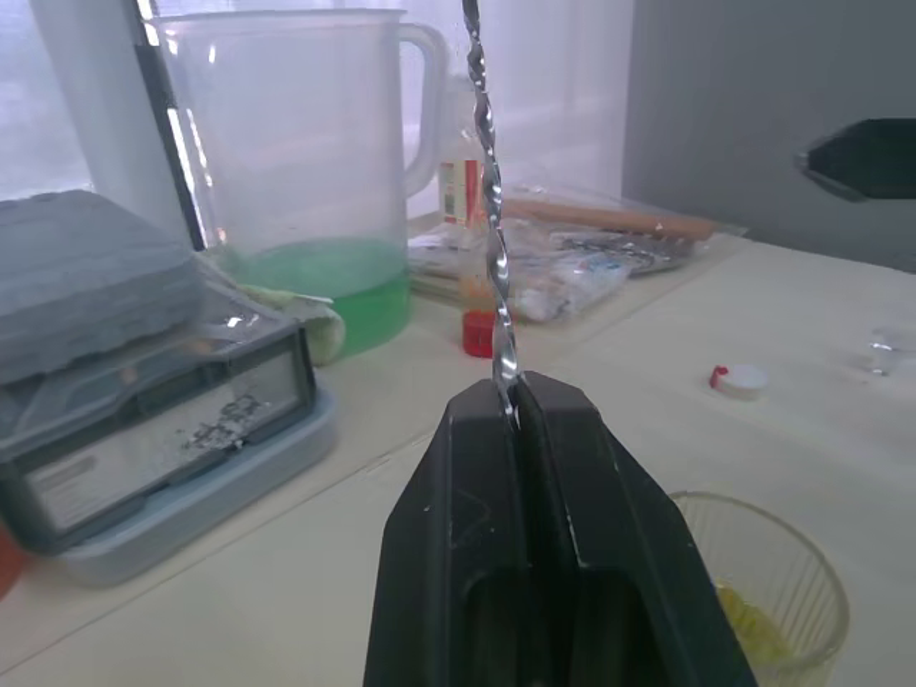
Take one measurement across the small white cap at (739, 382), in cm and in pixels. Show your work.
True span ≈ 4.0 cm
Opposite edges: (709, 382), (767, 382)
Span in the image = 767 − 709 = 58 px
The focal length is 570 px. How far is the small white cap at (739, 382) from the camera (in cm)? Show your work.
Distance = focal length × true span ÷ span in the image = 570 × 4.0 ÷ 58 = 39.3 cm
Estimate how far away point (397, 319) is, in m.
0.49
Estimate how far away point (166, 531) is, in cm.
28.5
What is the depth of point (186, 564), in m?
0.29
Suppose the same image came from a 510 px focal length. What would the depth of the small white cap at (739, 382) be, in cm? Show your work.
Distance = focal length × true span ÷ span in the image = 510 × 4.0 ÷ 58 = 35.2 cm
